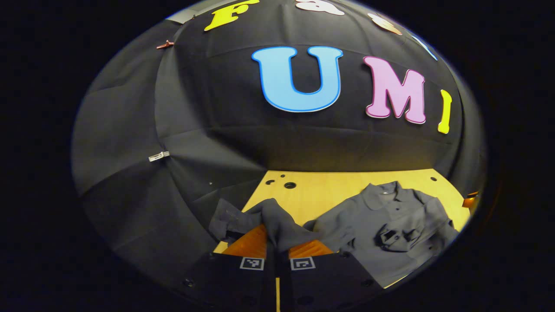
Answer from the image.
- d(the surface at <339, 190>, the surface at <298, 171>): 10 in
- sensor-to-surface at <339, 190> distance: 20 in
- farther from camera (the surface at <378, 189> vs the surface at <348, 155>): the surface at <348, 155>
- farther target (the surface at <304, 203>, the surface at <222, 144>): the surface at <222, 144>
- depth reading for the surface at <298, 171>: 27 in
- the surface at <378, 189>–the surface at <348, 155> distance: 9 in
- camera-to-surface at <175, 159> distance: 22 in
